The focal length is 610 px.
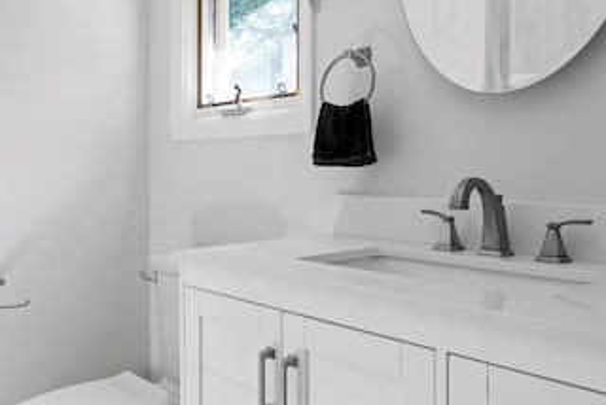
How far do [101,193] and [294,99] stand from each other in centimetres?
81

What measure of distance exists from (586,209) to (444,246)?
0.90 ft

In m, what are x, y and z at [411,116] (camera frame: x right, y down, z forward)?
(0.25, -0.20, 1.47)

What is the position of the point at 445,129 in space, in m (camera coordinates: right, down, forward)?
(0.31, -0.16, 1.41)

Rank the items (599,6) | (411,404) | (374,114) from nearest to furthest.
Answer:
(411,404) → (599,6) → (374,114)

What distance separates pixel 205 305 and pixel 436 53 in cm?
75

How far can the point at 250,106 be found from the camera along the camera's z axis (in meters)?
1.90

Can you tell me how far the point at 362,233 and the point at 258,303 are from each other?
522 millimetres

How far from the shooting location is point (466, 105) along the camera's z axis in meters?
1.37

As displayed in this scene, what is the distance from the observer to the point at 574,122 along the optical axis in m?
1.22

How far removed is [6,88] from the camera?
1.84 metres

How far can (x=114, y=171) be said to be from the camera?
2141 millimetres

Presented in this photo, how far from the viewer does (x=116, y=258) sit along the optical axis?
2.15 m

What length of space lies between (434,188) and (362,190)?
7.8 inches

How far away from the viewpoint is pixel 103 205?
2.11 m

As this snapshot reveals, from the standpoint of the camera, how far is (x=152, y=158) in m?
2.23

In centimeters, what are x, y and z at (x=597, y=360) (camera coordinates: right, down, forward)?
(31, 17, 69)

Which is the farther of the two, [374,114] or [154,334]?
[154,334]

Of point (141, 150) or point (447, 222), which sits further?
point (141, 150)

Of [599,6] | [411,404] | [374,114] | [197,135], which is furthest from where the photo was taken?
[197,135]

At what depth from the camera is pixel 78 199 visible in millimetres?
2036

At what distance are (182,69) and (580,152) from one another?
1.33m
